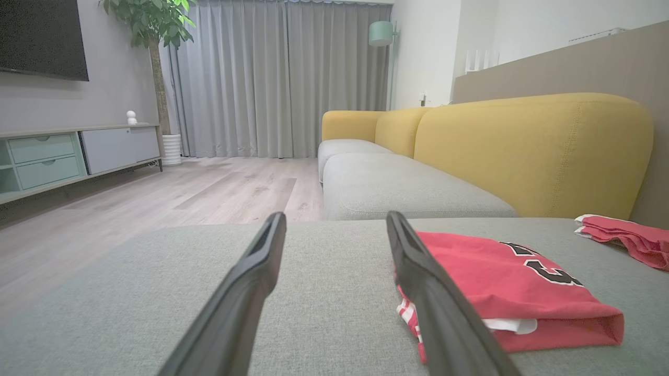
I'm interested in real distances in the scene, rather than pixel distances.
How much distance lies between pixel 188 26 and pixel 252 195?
2.512 m

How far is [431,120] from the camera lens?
148.9cm

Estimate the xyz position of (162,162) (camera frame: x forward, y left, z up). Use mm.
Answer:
(2877, 2002, 438)

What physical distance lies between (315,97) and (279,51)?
749 millimetres

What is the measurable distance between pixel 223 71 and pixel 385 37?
2.161m

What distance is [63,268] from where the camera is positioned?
95.8 centimetres

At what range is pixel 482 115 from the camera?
3.342ft

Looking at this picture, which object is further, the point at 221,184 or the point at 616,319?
the point at 221,184

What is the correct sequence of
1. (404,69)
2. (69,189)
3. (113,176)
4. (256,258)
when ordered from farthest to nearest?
(404,69) > (113,176) > (69,189) > (256,258)

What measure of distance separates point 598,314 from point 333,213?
62.7cm

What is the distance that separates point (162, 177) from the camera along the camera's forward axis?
7.968 feet

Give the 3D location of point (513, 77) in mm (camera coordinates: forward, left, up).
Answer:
(1254, -896, 624)

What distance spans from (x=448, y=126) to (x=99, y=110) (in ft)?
9.547

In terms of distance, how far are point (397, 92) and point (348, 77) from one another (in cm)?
80.5

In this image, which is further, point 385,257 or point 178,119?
point 178,119

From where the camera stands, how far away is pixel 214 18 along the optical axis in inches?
126.83

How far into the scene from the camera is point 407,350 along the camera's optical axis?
22.7cm

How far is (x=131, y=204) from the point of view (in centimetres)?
169.1

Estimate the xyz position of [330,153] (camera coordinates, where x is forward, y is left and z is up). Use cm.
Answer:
(191.4, 4.5, 35.2)

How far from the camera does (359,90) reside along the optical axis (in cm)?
359.1

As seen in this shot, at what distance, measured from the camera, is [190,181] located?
90.49 inches

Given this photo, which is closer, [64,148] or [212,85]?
[64,148]

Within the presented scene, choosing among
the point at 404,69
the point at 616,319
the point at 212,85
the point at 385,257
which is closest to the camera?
the point at 616,319
